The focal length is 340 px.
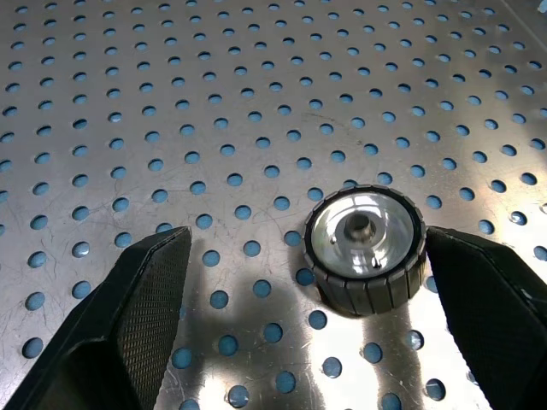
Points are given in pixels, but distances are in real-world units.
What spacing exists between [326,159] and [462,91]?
0.086 meters

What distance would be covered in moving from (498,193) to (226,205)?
0.379 ft

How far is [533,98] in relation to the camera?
168mm

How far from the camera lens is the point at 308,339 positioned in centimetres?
11.5

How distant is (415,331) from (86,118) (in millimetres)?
169

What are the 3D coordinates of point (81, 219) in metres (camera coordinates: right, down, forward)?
(-0.075, 0.005, 0.137)

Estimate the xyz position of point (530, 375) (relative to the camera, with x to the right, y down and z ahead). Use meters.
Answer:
(0.048, 0.031, 0.060)

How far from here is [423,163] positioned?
14.7cm

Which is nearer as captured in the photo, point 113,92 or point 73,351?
point 73,351

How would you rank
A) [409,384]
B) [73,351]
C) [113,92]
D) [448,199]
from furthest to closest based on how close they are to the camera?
1. [113,92]
2. [448,199]
3. [409,384]
4. [73,351]

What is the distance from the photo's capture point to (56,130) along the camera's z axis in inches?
6.23

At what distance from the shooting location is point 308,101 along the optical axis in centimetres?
16.5

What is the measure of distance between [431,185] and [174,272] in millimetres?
111

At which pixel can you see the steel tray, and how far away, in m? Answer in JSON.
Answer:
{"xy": [171, 103], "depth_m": 0.164}

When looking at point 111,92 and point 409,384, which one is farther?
point 111,92

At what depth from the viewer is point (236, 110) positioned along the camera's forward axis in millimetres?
162

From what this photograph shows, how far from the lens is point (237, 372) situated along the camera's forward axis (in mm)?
112

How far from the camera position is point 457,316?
0.084m
